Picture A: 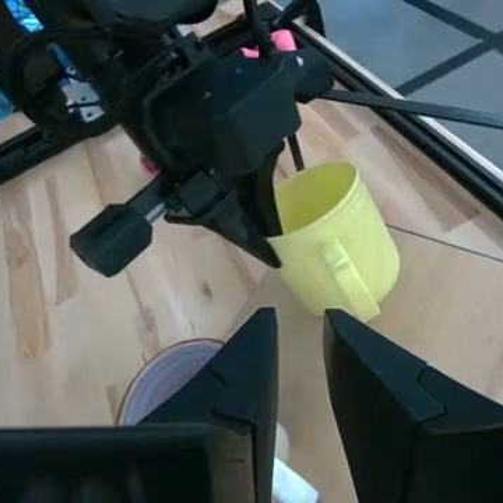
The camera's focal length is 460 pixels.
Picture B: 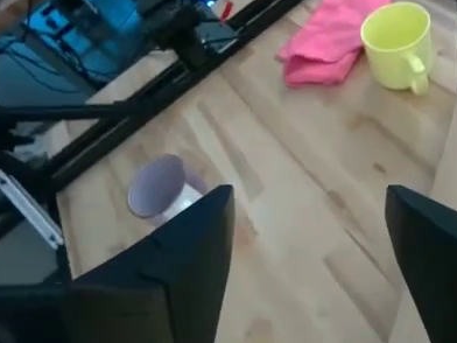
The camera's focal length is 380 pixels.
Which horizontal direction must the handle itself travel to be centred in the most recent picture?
left
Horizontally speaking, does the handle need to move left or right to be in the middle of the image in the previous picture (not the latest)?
left
